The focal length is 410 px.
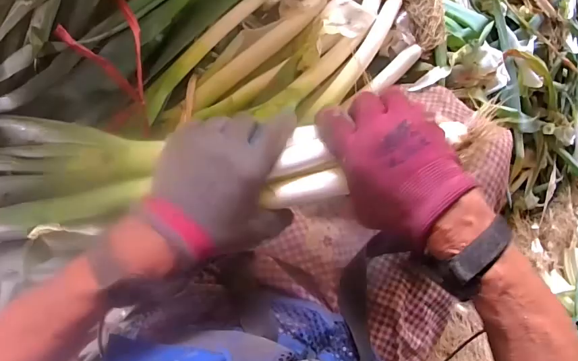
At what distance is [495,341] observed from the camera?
0.929ft

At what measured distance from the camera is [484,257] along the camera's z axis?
27.3cm

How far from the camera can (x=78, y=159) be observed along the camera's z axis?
35.9cm

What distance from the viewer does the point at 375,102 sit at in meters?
0.331

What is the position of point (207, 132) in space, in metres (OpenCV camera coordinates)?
(-0.065, -0.039, 0.323)

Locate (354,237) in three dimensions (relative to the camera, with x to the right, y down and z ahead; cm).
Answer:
(7.8, 6.6, 48.0)

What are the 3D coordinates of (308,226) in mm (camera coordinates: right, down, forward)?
(22, 50, 450)

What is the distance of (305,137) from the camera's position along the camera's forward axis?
1.148 feet

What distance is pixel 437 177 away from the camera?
296mm

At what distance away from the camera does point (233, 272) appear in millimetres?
426

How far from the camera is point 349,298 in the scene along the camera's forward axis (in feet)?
1.355

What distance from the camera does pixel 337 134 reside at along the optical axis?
31.3 cm
